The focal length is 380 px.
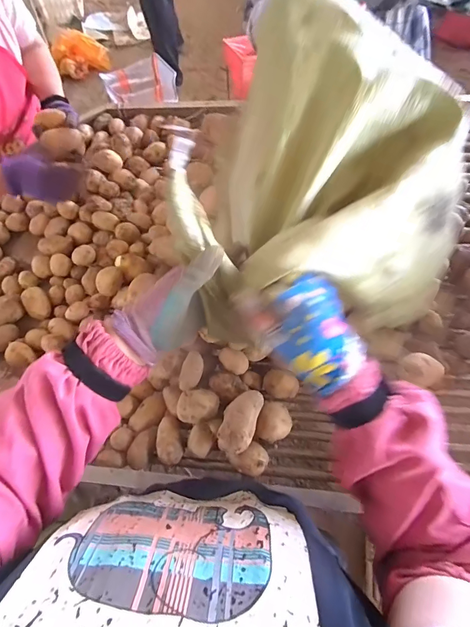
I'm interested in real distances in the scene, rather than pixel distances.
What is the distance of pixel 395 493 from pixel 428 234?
1.011ft

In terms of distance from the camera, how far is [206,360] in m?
0.754

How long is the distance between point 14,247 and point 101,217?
0.298 meters

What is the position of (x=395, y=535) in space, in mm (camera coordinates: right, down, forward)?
(143, 197, 334)

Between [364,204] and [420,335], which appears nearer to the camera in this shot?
[364,204]

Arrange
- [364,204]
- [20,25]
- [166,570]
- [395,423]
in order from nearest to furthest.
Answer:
[166,570], [395,423], [364,204], [20,25]

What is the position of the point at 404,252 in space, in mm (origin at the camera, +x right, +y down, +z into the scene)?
(205, -74, 455)

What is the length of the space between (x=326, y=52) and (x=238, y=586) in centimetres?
56.9

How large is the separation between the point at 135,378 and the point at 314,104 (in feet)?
1.269

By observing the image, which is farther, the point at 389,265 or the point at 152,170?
the point at 152,170

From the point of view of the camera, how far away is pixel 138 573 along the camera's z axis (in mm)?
269

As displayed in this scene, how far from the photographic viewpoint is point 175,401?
2.279 ft

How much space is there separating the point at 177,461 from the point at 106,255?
48.6 cm

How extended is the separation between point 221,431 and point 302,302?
35.4cm

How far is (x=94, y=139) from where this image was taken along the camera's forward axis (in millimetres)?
1085

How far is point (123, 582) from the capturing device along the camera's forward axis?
260mm

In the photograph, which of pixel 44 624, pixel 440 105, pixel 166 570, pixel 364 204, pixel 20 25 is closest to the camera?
pixel 44 624

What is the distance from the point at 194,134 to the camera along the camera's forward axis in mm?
1041

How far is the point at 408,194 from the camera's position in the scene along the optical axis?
430 millimetres

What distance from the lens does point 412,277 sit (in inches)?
19.77

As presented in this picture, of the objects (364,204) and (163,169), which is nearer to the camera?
(364,204)

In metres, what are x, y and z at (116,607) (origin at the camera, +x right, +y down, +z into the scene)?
(-0.077, 0.190, 0.243)

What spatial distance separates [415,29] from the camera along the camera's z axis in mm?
959
